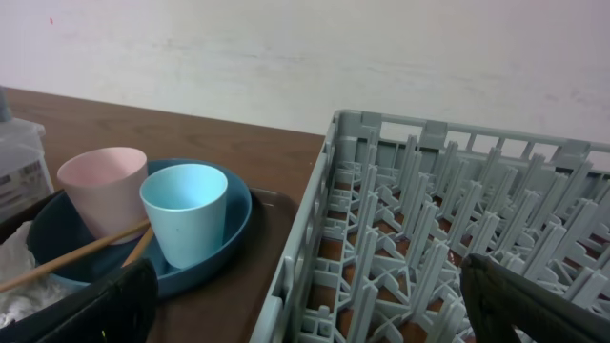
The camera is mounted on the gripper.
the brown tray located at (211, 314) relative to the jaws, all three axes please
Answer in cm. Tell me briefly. Shift 8.0 cm to the left, 15.4 cm down and 11.9 cm forward.
